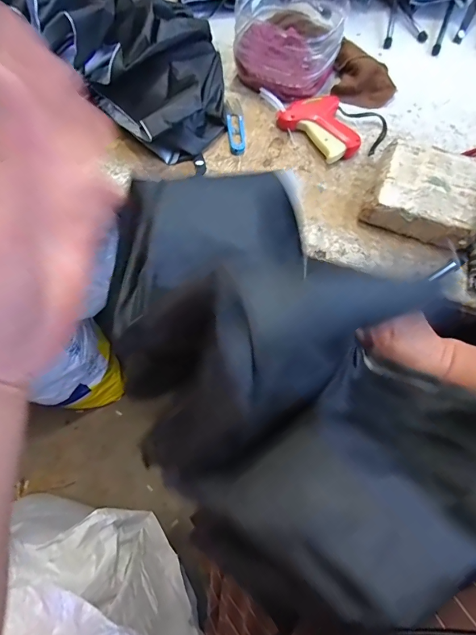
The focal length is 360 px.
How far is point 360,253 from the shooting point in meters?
0.485

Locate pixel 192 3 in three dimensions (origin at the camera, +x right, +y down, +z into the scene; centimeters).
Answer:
(-8.3, -57.8, 66.9)

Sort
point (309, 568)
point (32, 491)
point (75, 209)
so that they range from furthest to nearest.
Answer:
point (32, 491), point (75, 209), point (309, 568)

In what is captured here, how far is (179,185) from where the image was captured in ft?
0.797

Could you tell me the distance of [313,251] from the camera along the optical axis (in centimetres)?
48.4

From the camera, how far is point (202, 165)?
1.738 feet

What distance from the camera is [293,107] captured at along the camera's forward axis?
56.8 cm

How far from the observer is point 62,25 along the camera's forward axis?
46.8 centimetres

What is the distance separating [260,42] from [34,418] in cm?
116.0

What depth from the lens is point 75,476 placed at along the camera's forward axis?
1.136 meters

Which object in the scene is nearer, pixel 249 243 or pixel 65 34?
pixel 249 243

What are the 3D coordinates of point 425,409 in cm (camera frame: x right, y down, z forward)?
(12.2, 6.0, 23.7)

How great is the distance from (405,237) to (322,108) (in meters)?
0.244

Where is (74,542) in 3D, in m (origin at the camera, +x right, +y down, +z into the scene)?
(-0.304, 0.419, 0.676)

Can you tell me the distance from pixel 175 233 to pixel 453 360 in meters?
0.249

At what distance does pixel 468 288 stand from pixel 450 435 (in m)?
0.318

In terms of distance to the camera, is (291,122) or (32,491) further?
(32,491)

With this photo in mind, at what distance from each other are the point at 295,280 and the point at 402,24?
68.3cm

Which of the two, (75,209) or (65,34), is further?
(65,34)

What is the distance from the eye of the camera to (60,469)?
1134mm

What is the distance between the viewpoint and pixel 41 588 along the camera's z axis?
564mm

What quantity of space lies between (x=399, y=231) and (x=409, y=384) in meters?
0.298

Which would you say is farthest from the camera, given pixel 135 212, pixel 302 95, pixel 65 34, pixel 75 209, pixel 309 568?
pixel 302 95
